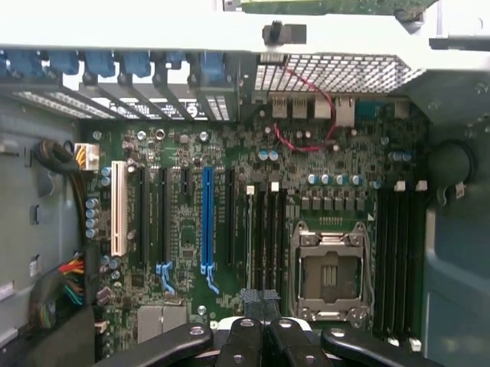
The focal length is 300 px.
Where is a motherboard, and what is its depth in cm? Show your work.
Position in the image: (207, 212)
Edges: (87, 239), (377, 214)
Span in pixels = √((377 - 87)² + (239 - 214)²) = 291 px
Physical span ≈ 28.0 cm
Distance = focal length · physical span / span in pixels = 300 · 28.0 / 291 = 28.9 cm
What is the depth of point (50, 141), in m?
0.23
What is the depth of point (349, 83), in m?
0.23
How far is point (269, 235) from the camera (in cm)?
28.8
